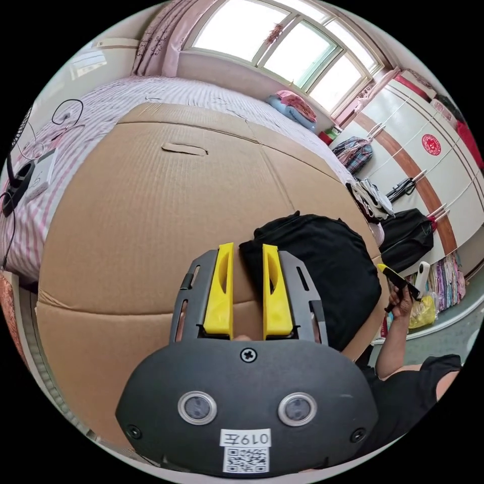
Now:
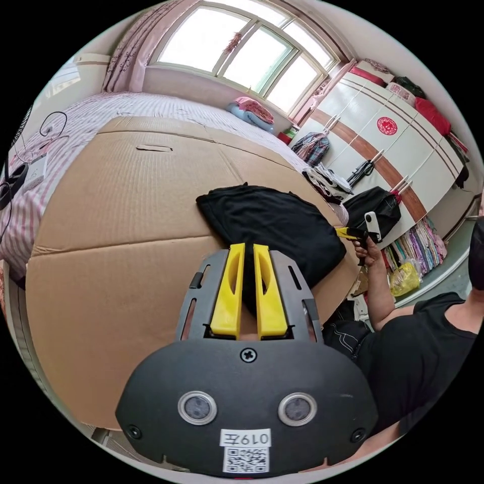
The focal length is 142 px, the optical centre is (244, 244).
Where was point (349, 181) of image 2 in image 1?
[389, 197]
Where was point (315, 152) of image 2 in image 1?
[357, 159]
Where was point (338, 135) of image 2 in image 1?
[382, 144]
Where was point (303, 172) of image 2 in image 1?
[347, 184]
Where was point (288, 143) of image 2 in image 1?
[329, 144]
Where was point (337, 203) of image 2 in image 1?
[376, 223]
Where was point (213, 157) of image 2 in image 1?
[257, 165]
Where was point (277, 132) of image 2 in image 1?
[318, 131]
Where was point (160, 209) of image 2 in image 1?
[189, 257]
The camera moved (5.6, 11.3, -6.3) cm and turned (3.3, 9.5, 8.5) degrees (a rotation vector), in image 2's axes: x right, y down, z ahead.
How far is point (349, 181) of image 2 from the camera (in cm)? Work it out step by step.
In image 1: (389, 197)
Lens distortion: too large to triangulate
Depth by eye ≈ 175.0 cm
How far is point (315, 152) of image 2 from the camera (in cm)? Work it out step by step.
In image 1: (357, 159)
Lens distortion: too large to triangulate
Depth by eye ≈ 199.7 cm
